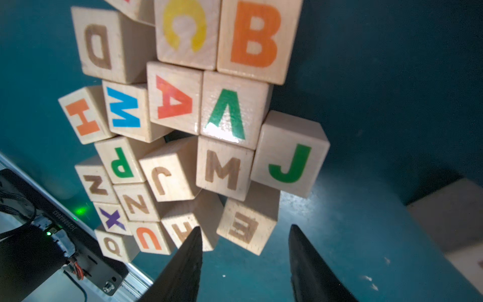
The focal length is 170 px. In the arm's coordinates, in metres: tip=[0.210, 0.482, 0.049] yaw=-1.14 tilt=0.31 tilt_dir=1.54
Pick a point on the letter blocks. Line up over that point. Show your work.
Letter blocks: pixel (230, 112)
Where the gripper would land: (250, 238)
Offset right in the picture ≈ -0.012 m
Offset up in the picture ≈ 0.067 m
Picture right, in the arm's axes = (cos(yaw), sin(yaw)) = (cos(-1.14), sin(-1.14)) = (0.418, -0.909)
Picture up, in the arm's axes = (-sin(yaw), cos(yaw)) = (0.909, 0.418)
Move = offset right × picture right + offset up × picture up = -0.012 × (0.418, -0.909) + 0.067 × (0.909, 0.418) = (0.056, 0.039) m
Target = tip + move = (0.210, 0.482) + (0.056, 0.039) = (0.266, 0.521) m
Distance to move = √(0.056² + 0.039²) = 0.068 m
Lined up to begin with (within 0.02 m)? 0.068 ≥ 0.02, so no
